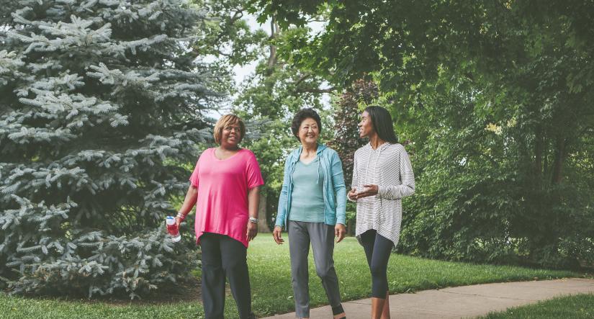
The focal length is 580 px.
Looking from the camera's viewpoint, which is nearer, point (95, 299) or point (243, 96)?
point (95, 299)

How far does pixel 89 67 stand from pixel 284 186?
166 inches

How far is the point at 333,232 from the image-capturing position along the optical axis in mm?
5125

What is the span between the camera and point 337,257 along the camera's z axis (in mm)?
13688

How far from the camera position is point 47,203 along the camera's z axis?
7.88 metres

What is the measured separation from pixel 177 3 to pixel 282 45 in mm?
2332

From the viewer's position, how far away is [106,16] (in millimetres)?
8109

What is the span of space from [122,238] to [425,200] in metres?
8.98

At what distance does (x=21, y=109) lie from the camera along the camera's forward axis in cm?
790

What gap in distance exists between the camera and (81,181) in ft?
23.9

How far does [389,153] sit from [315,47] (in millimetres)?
4894

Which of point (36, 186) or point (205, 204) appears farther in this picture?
point (36, 186)

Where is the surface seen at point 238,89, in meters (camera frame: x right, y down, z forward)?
(-2.88, -3.45, 28.59)

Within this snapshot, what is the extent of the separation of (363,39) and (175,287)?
4.46 metres

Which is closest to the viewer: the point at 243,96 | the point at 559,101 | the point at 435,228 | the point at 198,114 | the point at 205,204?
the point at 205,204

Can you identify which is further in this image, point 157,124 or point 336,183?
point 157,124

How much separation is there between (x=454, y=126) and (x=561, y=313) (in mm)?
7418

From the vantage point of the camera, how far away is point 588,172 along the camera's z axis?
552 inches

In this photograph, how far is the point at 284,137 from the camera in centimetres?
2825

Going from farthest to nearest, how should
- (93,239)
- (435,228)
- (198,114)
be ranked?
1. (435,228)
2. (198,114)
3. (93,239)

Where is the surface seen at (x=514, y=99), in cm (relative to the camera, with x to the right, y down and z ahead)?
(411, -113, 1092)

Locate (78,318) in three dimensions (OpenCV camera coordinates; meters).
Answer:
(-2.33, 1.69, 6.15)

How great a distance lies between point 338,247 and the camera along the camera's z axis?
18.3 metres
